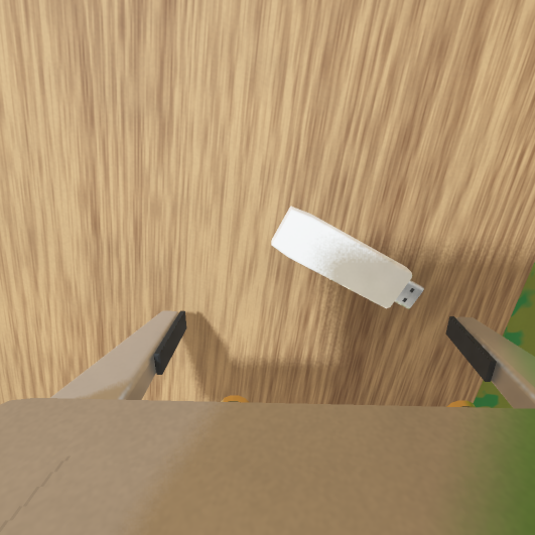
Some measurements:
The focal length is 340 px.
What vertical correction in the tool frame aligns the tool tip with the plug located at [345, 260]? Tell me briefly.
Estimate: 0.02 metres up.
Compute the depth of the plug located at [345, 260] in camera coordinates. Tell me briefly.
Approximately 0.10 metres.
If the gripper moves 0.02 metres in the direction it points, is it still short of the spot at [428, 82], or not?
nope
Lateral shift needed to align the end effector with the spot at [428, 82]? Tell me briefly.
0.03 metres right or so.
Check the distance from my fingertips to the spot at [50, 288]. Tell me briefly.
The spot at [50, 288] is 0.08 metres away.
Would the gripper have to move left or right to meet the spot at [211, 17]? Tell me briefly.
Left, I think.
